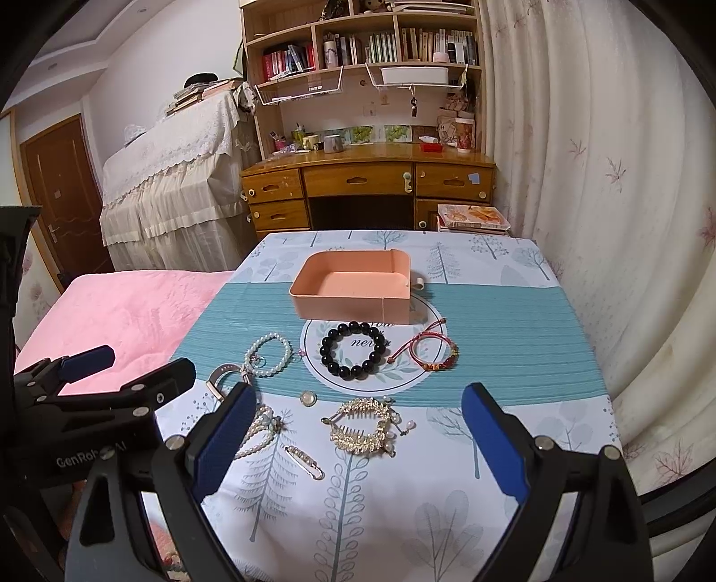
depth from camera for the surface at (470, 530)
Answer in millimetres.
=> About 177 millimeters
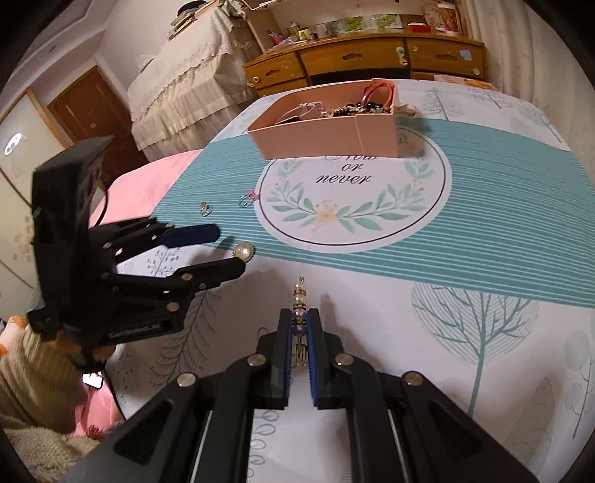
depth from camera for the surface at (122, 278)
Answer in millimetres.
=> About 113 millimeters
